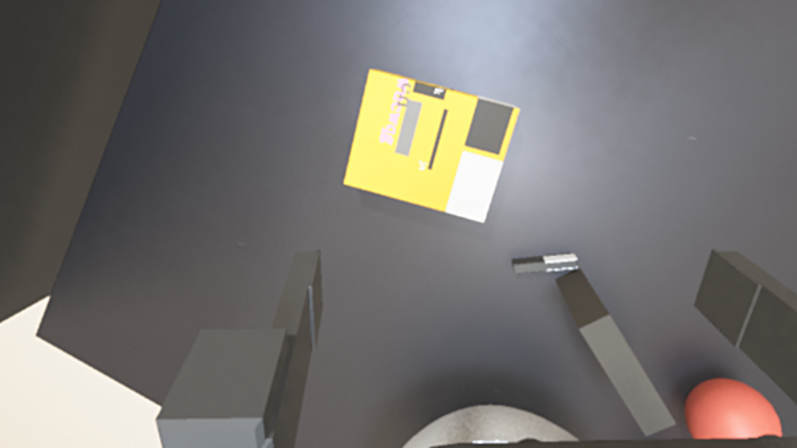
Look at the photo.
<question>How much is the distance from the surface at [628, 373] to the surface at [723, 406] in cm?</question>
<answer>roughly 11 cm</answer>
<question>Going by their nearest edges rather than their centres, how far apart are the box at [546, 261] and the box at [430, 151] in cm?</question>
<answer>roughly 5 cm</answer>
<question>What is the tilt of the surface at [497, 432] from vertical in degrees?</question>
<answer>roughly 8 degrees</answer>
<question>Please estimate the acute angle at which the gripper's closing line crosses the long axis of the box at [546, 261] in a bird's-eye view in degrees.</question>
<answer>roughly 10 degrees</answer>
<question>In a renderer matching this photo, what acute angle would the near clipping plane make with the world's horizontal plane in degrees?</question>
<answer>roughly 19 degrees</answer>
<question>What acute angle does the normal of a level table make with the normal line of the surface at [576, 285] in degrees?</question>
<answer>roughly 90 degrees</answer>
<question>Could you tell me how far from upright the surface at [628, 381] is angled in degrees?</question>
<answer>roughly 90 degrees</answer>
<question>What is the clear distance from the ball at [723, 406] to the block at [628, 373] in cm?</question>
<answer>roughly 4 cm</answer>
